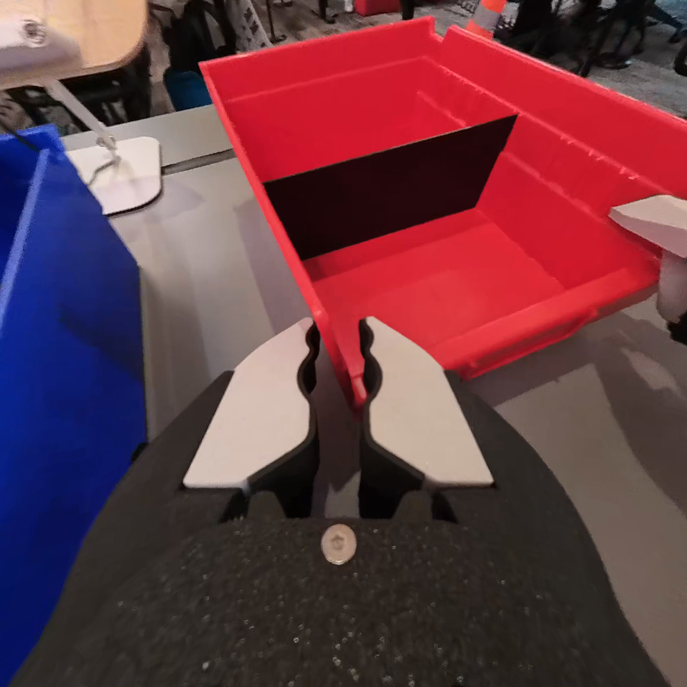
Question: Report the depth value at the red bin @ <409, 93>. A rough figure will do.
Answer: The red bin @ <409, 93> sits about 296 mm away.

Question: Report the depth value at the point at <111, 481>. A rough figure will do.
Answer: The point at <111, 481> sits about 129 mm away.

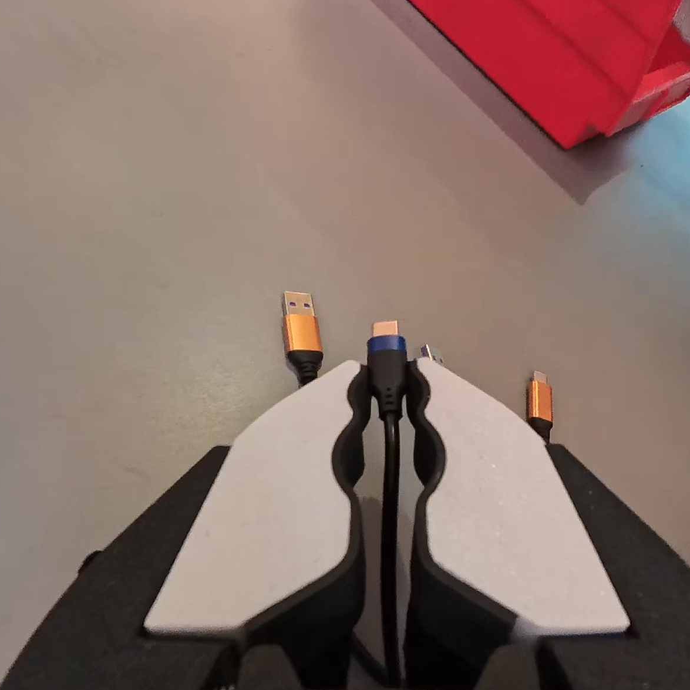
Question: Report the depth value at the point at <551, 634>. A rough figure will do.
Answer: The point at <551, 634> sits about 55 mm away.

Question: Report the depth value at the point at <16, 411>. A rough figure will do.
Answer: The point at <16, 411> sits about 165 mm away.

